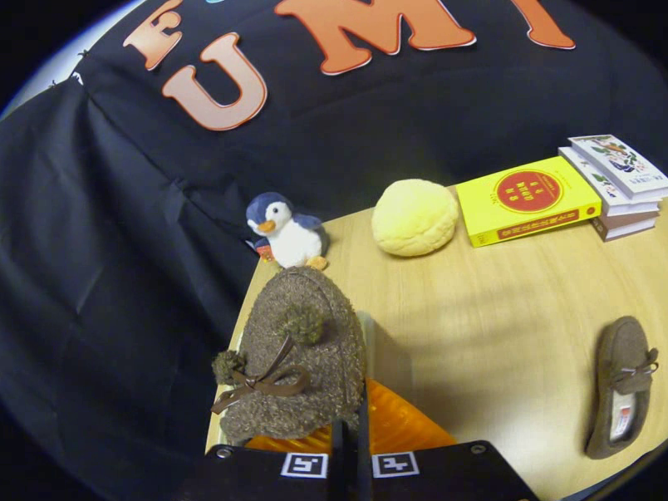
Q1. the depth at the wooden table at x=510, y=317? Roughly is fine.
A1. approximately 330 millimetres

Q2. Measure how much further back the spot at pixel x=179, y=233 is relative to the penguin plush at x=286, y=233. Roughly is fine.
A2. approximately 239 millimetres

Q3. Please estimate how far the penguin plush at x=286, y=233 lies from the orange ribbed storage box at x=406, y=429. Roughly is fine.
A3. approximately 531 millimetres

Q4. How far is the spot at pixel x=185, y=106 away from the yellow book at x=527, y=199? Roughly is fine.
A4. approximately 890 millimetres

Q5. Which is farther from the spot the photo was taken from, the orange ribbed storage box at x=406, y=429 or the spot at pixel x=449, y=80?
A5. the spot at pixel x=449, y=80

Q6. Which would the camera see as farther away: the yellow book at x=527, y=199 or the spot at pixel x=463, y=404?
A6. the yellow book at x=527, y=199

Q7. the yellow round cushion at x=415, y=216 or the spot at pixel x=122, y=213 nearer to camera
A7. the yellow round cushion at x=415, y=216

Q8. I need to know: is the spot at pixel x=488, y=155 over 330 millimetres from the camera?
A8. yes

